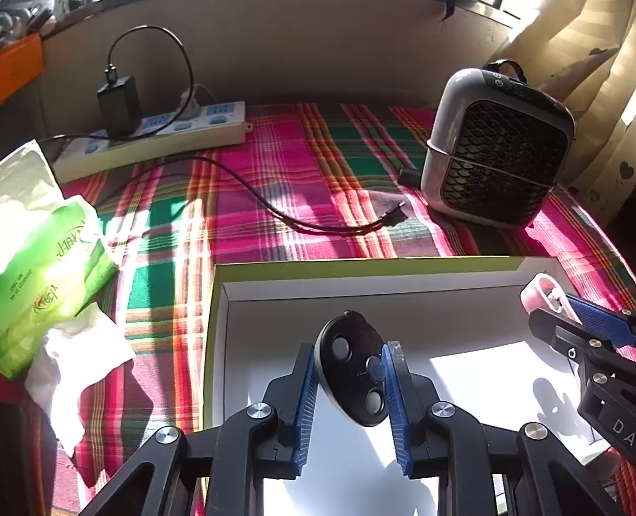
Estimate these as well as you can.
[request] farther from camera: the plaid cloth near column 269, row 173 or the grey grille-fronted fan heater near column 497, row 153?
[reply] The plaid cloth
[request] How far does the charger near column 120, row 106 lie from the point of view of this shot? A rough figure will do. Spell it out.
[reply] Ten inches
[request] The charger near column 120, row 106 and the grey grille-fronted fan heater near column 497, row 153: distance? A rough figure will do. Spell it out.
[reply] Fifteen inches
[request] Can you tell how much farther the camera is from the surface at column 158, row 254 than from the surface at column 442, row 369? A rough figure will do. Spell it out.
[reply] Two inches
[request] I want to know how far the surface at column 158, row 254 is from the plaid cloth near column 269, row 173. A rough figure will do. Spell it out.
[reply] Five inches
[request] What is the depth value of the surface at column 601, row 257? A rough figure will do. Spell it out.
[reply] Ten inches
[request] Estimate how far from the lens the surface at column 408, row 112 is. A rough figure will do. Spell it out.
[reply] Seventeen inches
